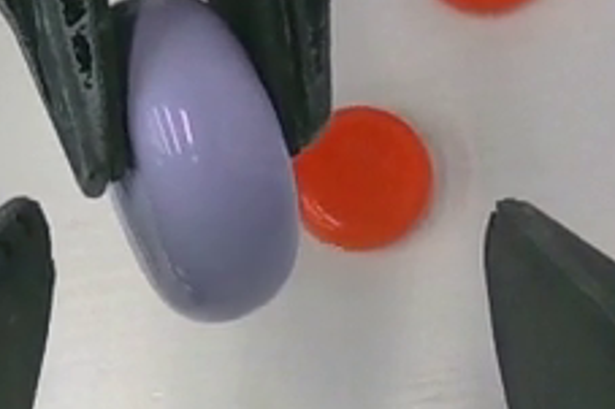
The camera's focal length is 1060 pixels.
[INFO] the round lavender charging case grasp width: 20 millimeters
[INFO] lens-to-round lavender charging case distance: 134 millimeters
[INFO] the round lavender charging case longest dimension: 43 millimeters
